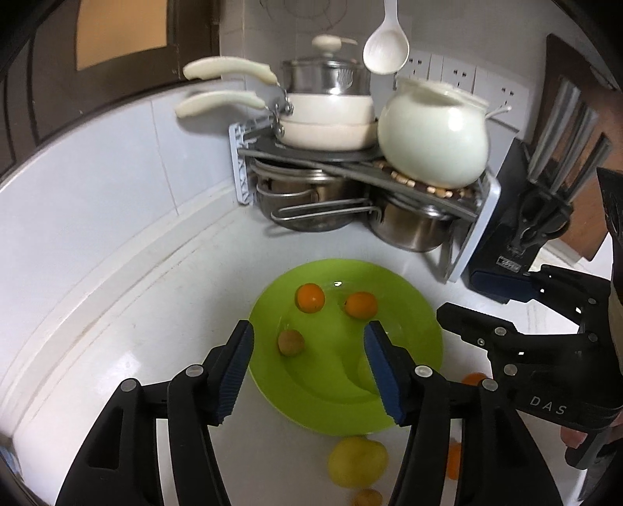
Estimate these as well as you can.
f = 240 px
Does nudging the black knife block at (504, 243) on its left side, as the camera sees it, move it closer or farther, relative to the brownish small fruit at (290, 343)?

farther

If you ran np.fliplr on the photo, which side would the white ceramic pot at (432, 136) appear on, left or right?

left

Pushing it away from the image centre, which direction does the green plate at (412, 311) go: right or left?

right

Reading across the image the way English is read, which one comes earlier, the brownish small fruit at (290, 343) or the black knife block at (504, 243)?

the brownish small fruit

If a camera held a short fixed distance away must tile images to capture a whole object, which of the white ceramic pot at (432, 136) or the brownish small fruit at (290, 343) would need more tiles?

the white ceramic pot

